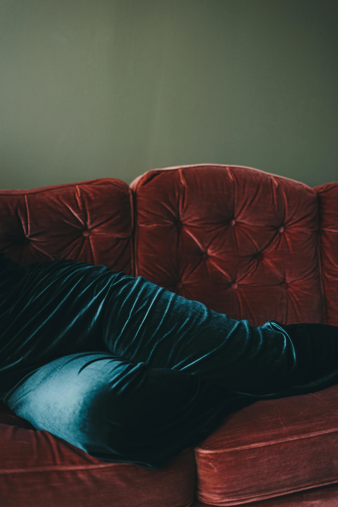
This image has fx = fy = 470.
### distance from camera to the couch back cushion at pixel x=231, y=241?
1.44 meters

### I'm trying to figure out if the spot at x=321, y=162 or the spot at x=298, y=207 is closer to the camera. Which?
the spot at x=298, y=207

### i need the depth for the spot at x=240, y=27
1.64 meters

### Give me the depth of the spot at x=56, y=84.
1.49 meters

